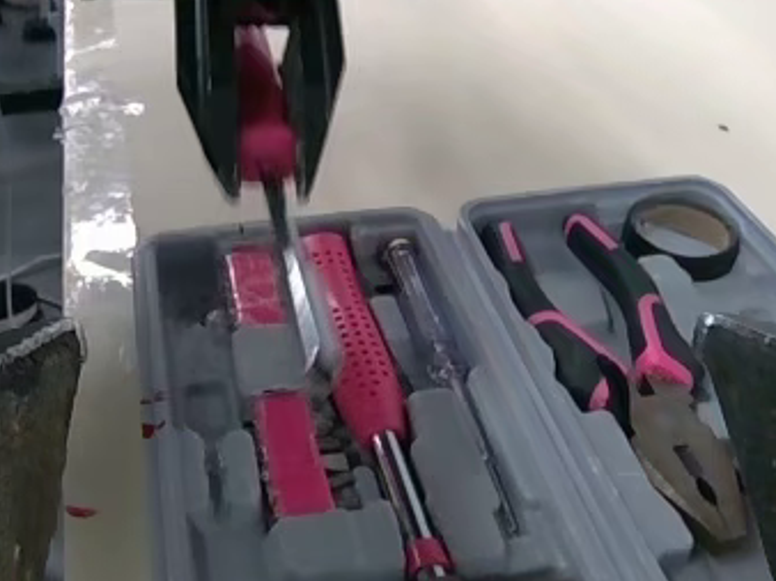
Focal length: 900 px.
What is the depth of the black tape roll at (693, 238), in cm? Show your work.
Physical span ≈ 4.3 cm
Edges: (630, 213), (737, 256)
Apparent span = √((737 - 630)² + (256 - 213)²) = 115 px
Depth = focal length × physical span / apparent span = 900 × 4.3 / 115 = 33.7 cm
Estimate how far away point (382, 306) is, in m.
0.324
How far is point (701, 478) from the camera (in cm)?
25.9
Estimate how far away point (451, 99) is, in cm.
46.0
